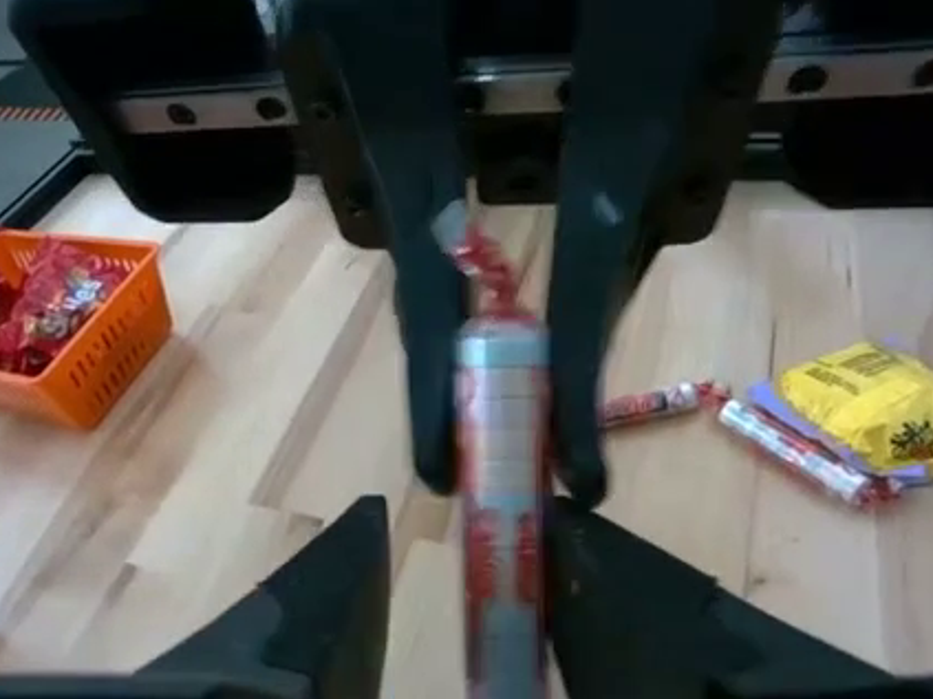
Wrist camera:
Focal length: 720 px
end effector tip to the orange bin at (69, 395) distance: 324 mm
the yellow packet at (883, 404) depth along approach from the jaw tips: 175 mm
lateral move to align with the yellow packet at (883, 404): Right by 186 mm
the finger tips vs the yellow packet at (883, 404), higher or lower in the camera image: Lower
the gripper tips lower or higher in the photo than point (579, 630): Higher
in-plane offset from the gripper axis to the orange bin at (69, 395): Left by 186 mm, then down by 70 mm
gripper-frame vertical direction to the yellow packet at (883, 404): Down
